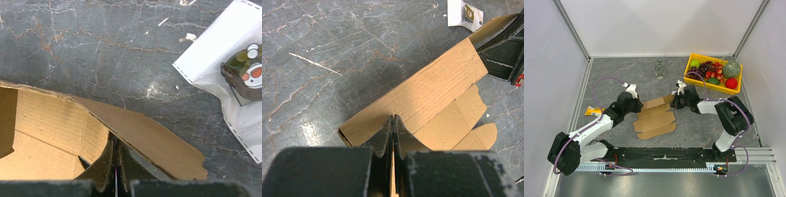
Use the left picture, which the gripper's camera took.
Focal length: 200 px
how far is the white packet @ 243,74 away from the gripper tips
93 millimetres
